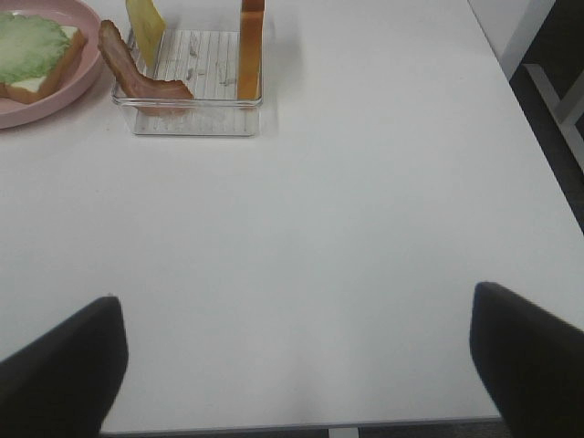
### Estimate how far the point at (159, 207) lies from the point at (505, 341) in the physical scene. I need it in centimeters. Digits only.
33.4

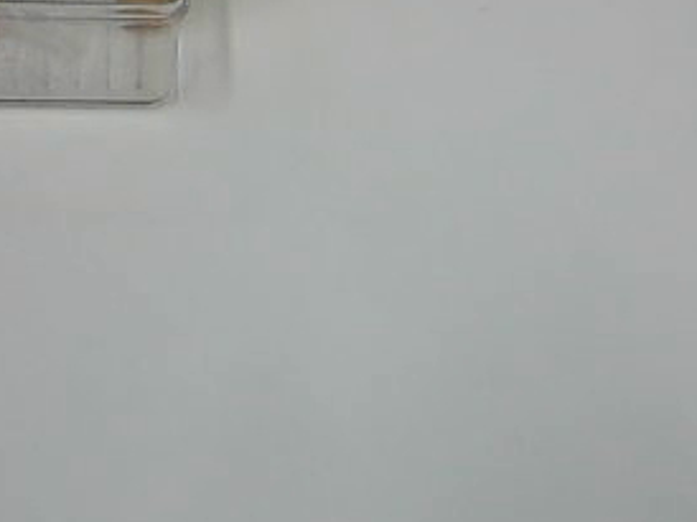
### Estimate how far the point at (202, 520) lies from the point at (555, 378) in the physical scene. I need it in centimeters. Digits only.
12.0

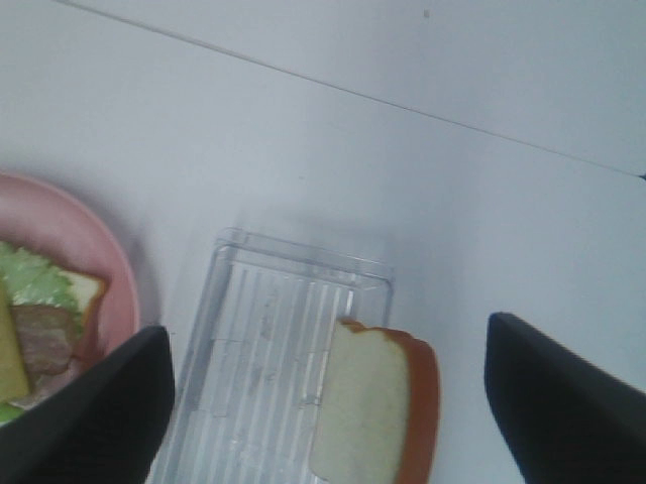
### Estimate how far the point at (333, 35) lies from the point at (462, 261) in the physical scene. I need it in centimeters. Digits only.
22.7

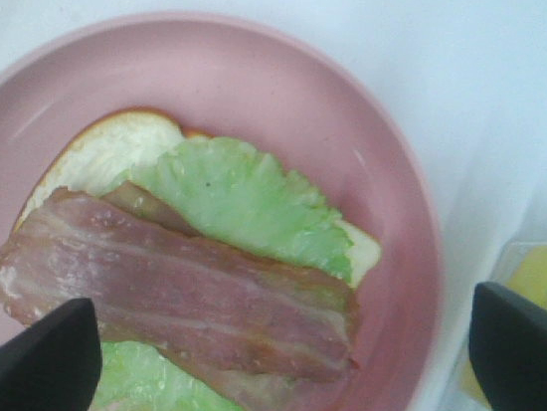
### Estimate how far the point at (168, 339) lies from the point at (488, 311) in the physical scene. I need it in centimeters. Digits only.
11.5

